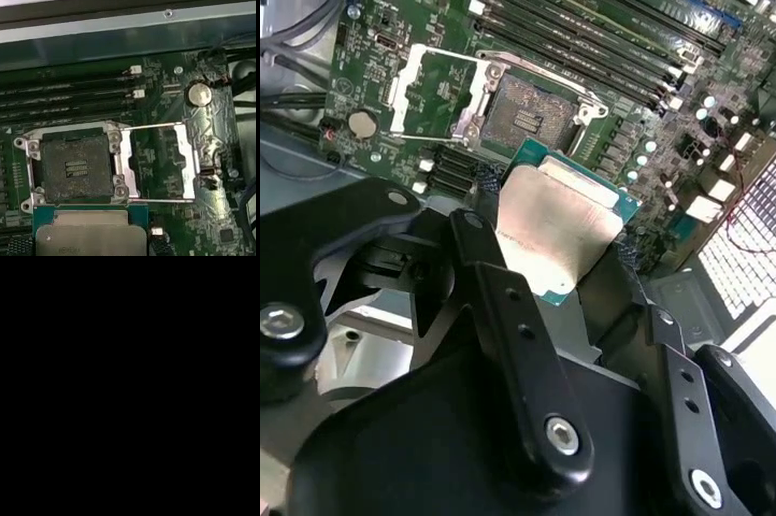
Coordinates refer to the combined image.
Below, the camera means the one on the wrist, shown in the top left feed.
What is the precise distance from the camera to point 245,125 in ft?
1.248

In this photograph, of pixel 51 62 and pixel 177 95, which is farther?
pixel 177 95

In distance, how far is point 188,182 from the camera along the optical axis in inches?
12.37

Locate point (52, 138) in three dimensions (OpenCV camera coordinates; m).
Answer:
(-0.066, 0.009, 0.341)

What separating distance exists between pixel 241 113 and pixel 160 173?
0.095m

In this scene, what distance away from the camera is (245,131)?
38.0 cm

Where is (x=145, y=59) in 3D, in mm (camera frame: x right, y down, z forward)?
(15, -61, 353)

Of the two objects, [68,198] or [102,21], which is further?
[68,198]

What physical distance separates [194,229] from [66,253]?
0.727ft

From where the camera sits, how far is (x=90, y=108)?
1.132 feet

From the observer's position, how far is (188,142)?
0.312 m

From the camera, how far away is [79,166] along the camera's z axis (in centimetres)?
34.4

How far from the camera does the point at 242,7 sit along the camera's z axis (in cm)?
20.8

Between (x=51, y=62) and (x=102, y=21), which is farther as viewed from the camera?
(x=51, y=62)

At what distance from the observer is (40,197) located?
0.336 meters

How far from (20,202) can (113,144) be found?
0.310ft

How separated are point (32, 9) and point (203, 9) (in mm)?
87
